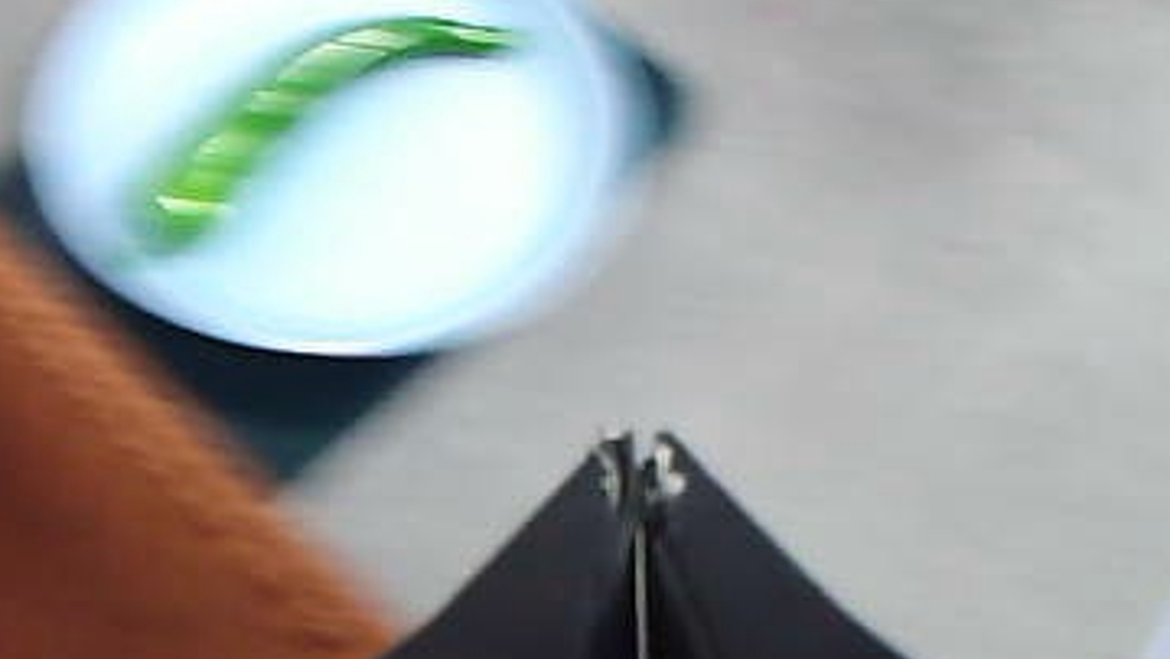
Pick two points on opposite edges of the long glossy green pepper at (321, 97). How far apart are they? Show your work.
Physical span ≈ 13.7 cm
Edges: (141, 207), (450, 20)
Span in the image = √((450 − 141)² + (207 − 20)²) = 361 px
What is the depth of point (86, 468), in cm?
42.8
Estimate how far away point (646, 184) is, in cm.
56.2
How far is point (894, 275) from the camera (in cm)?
55.0
